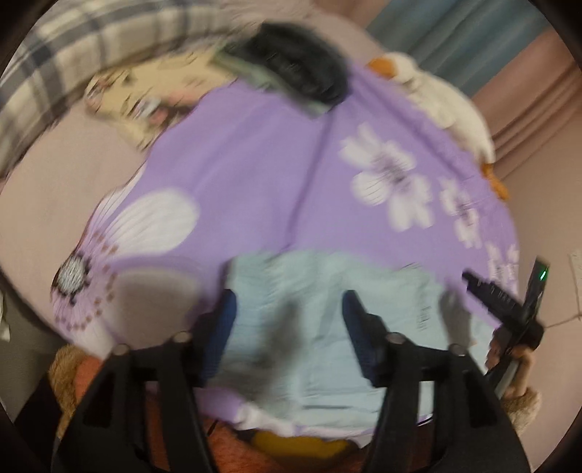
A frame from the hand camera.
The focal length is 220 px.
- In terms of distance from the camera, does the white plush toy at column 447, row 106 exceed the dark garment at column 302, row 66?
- Yes
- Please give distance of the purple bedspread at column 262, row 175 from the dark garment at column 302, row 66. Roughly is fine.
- Around 21 cm
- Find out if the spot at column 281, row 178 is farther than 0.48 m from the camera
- No
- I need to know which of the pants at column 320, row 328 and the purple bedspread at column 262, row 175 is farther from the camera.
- The purple bedspread
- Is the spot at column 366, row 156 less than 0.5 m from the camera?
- Yes
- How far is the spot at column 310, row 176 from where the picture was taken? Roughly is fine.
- Around 27 cm
